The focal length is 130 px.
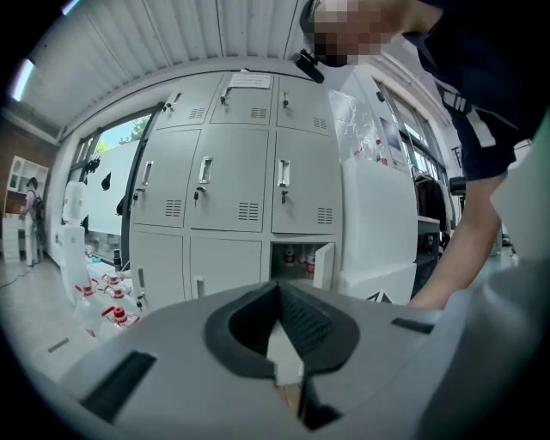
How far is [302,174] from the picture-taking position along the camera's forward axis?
0.47m

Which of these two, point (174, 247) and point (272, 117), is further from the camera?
point (272, 117)

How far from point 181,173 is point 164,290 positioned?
0.47m

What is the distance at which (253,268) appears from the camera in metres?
0.43

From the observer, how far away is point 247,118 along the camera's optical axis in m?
0.47

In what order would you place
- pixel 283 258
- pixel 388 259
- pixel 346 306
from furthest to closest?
pixel 283 258, pixel 388 259, pixel 346 306

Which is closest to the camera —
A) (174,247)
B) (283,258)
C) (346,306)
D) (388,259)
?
(346,306)

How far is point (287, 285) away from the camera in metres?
0.10

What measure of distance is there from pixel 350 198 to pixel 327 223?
5.53 inches

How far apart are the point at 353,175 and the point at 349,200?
0.10 meters

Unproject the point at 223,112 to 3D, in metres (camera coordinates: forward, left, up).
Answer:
(0.457, 0.227, 0.475)

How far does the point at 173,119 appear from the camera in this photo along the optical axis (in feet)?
1.40

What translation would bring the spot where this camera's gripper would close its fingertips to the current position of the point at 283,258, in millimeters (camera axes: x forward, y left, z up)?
(711, -48, -199)

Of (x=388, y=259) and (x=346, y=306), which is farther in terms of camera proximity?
(x=388, y=259)

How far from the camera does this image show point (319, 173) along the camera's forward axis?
0.48m

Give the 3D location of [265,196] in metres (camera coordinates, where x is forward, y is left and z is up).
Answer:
(0.455, 0.033, 0.082)

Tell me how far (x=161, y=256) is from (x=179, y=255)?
84mm

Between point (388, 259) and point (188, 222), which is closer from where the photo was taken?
point (188, 222)

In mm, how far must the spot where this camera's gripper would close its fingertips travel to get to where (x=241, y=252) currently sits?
349

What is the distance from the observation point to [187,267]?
40.3cm

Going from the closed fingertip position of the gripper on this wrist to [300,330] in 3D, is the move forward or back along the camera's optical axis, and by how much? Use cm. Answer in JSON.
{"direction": "back", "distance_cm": 3.6}

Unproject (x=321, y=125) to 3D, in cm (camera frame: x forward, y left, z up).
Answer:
(51.1, -22.1, 43.6)

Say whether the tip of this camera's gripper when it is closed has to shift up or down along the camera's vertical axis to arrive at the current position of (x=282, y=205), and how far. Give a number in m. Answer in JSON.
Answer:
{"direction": "up", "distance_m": 0.100}

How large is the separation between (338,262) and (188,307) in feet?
1.72

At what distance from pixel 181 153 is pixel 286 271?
761mm

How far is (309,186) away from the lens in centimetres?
47.3

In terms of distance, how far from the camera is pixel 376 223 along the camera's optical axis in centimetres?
45.2
